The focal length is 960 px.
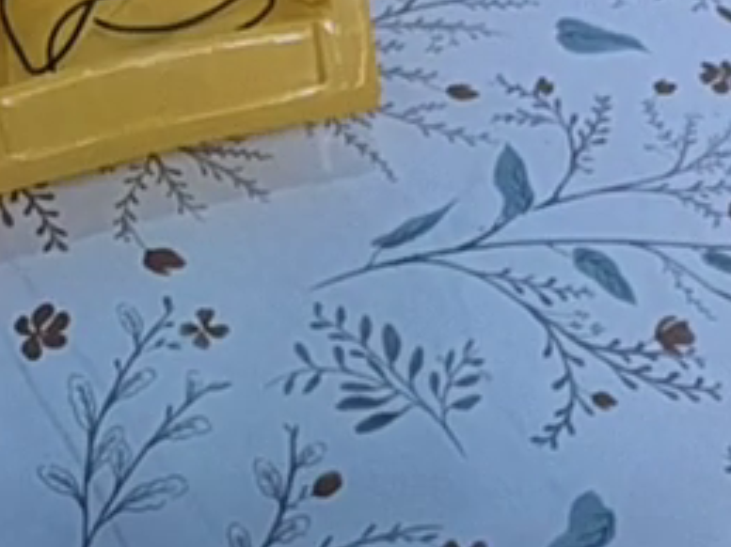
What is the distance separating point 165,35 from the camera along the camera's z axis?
0.317 meters

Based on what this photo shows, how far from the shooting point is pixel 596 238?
274 millimetres

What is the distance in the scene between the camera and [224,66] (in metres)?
0.256

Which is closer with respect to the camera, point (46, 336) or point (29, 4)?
point (46, 336)

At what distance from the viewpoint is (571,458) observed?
235 millimetres

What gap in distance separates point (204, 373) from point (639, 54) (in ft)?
0.607

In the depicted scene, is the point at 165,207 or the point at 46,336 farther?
the point at 165,207

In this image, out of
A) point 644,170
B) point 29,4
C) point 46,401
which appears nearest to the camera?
point 46,401

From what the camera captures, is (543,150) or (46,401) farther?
(543,150)

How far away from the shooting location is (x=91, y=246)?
270mm

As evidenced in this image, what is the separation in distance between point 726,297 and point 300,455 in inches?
5.08

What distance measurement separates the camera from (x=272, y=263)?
26.7 centimetres

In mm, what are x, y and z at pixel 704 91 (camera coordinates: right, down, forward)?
(115, -63, 310)

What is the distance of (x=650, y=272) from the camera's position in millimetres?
268

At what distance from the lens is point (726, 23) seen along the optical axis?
33.1cm

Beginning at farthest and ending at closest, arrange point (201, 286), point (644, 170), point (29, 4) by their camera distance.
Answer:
1. point (29, 4)
2. point (644, 170)
3. point (201, 286)

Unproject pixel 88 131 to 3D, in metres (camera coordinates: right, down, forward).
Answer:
(-0.074, -0.039, 0.251)

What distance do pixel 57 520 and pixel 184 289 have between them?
73mm

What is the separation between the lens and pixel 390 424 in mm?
240

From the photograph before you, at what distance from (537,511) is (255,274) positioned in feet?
0.328

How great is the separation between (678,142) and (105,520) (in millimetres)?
206

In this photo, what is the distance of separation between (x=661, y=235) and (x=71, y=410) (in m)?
0.174

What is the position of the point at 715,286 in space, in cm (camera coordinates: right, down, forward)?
(10.1, 0.2, 26.6)
